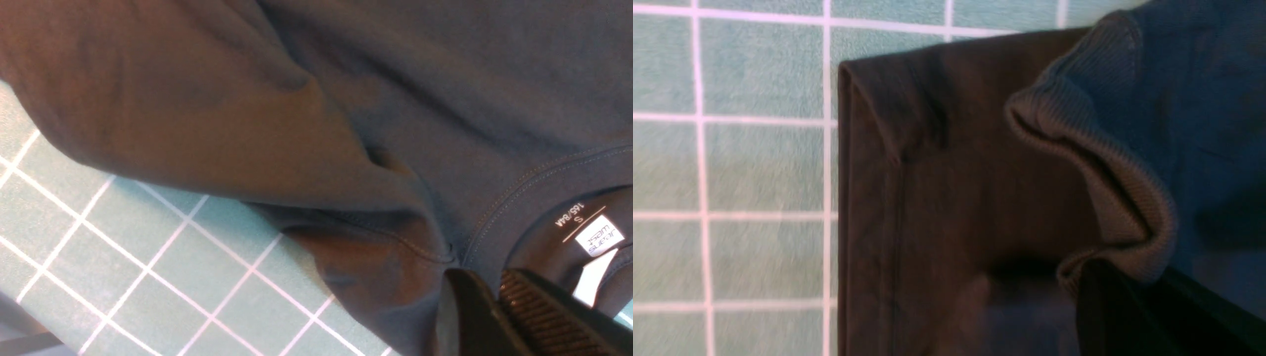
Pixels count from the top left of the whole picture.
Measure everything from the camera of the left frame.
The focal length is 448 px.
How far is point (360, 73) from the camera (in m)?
0.251
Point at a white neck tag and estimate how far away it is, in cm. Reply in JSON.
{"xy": [601, 237], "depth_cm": 25.6}
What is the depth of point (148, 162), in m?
0.259
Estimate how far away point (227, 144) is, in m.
0.255
